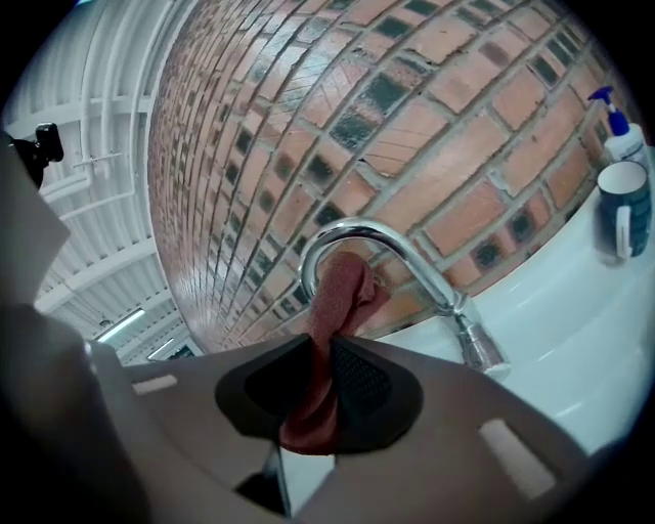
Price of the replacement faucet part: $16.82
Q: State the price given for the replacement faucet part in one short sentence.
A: The replacement faucet part costs $16.82.
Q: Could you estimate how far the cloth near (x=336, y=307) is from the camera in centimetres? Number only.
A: 11.4
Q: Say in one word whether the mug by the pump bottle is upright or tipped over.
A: Upright
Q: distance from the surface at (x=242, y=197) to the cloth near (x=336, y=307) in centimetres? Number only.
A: 32.0
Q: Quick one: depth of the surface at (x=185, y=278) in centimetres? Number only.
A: 88.1
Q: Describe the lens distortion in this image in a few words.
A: Strong fisheye curvature with dark corners
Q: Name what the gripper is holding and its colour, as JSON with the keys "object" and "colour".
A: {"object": "cloth", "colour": "reddish-brown"}
